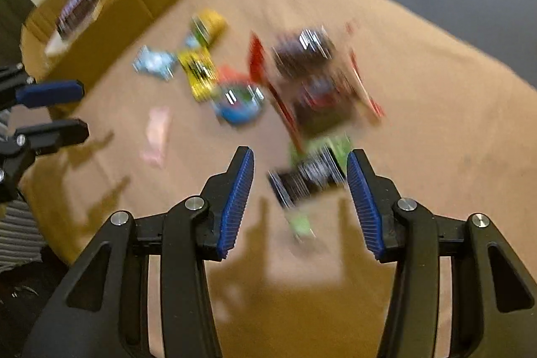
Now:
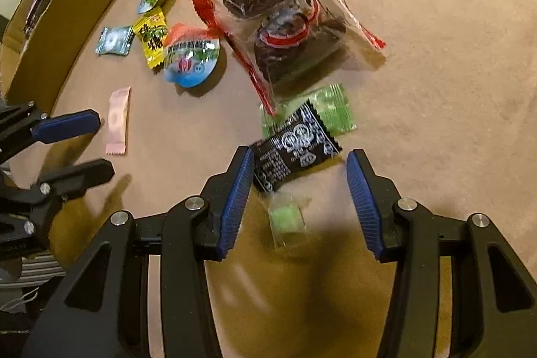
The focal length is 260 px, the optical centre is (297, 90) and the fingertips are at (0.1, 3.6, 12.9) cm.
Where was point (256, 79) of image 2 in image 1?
[291, 126]
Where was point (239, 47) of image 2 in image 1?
[283, 101]
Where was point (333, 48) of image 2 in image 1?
[347, 109]
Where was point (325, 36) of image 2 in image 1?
[343, 99]
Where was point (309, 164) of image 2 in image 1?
[324, 190]
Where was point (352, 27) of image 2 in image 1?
[362, 95]
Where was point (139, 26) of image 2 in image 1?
[187, 59]
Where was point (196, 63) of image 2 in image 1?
[242, 104]
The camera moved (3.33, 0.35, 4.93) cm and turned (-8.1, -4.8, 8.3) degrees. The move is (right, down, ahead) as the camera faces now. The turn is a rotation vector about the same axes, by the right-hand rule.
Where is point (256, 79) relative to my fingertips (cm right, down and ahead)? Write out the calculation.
In image 1: (291, 126)
Lens distortion: small
Corrected for the turn = (291, 126) rotated by (8.1, 4.8, -8.3) degrees = (315, 88)
Shift in x = 315 - 256 = 59 px
Pixels from centre = 315 - 297 = 18 px
Depth = (focal length × move right - pixels from centre × move ahead) / shift = (260 × 3.33 - 18 × 4.93) / 59 = (865.8 - 88.74) / 59 = 777.06 / 59 = 13.2 cm
Right of the camera = (x - centre x) × depth / focal length = (256 - 297) × 13.2 / 260 = -2.1 cm
Down from the camera = (y - centre y) × depth / focal length = (79 - 90) × 13.2 / 260 = -0.6 cm
Offset = (right, down, depth) - fingertips = (-2.1, -0.6, 13.2) - (0.1, 3.6, 12.9) = (-2.2, -4.2, 0.3) cm
If I closed now, would that point be between the fingertips? no
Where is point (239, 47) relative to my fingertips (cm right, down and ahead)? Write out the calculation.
In image 1: (283, 101)
Lens distortion: small
Corrected for the turn = (283, 101) rotated by (8.1, 4.8, -8.3) degrees = (304, 65)
Shift in x = 304 - 239 = 65 px
Pixels from centre = 304 - 297 = 7 px
Depth = (focal length × move right - pixels from centre × move ahead) / shift = (260 × 3.33 - 7 × 4.93) / 65 = (865.8 - 34.51) / 65 = 831.29 / 65 = 12.8 cm
Right of the camera = (x - centre x) × depth / focal length = (239 - 297) × 12.8 / 260 = -2.9 cm
Down from the camera = (y - centre y) × depth / focal length = (47 - 90) × 12.8 / 260 = -2.1 cm
Offset = (right, down, depth) - fingertips = (-2.9, -2.1, 12.8) - (0.1, 3.6, 12.9) = (-3.0, -5.7, -0.1) cm
If I closed now, would that point be between the fingertips? no
